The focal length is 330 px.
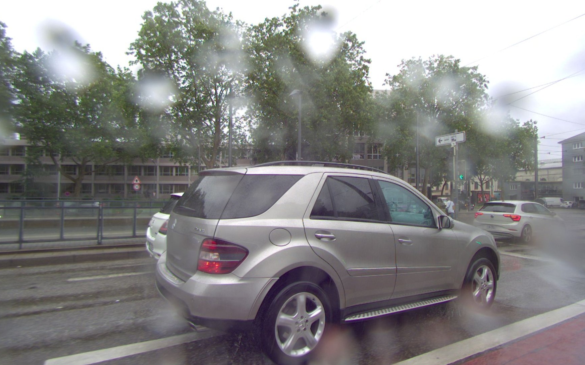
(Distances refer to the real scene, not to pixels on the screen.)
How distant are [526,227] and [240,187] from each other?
1266 cm

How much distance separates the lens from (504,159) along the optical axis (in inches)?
2703

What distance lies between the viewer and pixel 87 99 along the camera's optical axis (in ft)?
137

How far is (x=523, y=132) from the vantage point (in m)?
68.0

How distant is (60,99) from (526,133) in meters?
81.3

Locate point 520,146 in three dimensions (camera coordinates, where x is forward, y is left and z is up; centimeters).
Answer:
(6691, -4561, 697)

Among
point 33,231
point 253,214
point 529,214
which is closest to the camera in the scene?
point 253,214

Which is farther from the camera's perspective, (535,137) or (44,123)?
(535,137)

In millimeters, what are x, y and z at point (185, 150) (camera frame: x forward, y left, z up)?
(34900, 11358, 3286)

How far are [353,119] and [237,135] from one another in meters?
14.9

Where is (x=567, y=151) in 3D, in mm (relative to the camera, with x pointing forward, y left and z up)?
(75766, -62390, 6668)

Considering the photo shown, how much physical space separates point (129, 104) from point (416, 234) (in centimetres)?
3588

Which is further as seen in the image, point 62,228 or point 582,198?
point 582,198

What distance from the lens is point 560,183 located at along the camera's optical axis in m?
77.5

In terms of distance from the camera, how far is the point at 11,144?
5637 cm

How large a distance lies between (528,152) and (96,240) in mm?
79044

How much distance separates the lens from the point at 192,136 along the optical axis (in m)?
34.3

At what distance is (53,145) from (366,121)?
46.5 m

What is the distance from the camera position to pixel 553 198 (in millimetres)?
73421

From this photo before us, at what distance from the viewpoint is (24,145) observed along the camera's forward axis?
56.1 meters

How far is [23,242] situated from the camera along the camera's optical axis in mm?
6962

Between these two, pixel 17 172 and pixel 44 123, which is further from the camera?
pixel 17 172

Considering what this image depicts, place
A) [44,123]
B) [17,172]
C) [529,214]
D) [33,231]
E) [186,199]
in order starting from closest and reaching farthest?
1. [186,199]
2. [33,231]
3. [529,214]
4. [44,123]
5. [17,172]
